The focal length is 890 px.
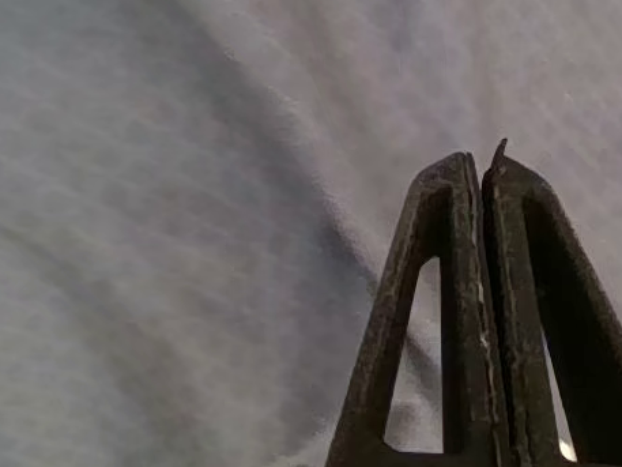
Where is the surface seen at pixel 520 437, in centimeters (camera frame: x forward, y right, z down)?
(8.3, 2.0, 1.9)

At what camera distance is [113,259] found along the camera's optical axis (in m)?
0.209

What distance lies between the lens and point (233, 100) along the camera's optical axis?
201 millimetres

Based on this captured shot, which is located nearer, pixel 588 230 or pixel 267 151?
pixel 267 151

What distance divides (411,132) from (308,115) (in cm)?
3.5

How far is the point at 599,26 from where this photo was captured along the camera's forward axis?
0.767 feet

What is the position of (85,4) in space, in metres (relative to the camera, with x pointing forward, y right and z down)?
(0.190, -0.047, -0.048)

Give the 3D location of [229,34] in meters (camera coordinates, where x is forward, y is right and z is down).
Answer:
(0.178, -0.016, -0.040)

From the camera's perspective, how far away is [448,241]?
110 millimetres

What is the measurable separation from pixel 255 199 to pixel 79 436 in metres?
0.081

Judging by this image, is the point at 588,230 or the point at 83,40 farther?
the point at 588,230

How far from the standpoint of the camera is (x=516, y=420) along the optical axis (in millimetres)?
85

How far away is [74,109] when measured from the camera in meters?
0.196

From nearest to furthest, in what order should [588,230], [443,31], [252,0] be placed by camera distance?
1. [252,0]
2. [443,31]
3. [588,230]

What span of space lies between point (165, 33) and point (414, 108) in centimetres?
6.2

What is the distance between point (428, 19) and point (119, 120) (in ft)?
0.247

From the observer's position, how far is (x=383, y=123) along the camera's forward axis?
21.5cm

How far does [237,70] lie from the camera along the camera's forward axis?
0.621 feet

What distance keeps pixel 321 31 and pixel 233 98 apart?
2.5 cm

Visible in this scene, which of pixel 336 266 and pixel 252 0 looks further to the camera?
pixel 336 266

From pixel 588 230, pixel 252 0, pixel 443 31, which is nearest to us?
pixel 252 0

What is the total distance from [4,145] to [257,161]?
5.5 cm

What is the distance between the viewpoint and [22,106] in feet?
0.638
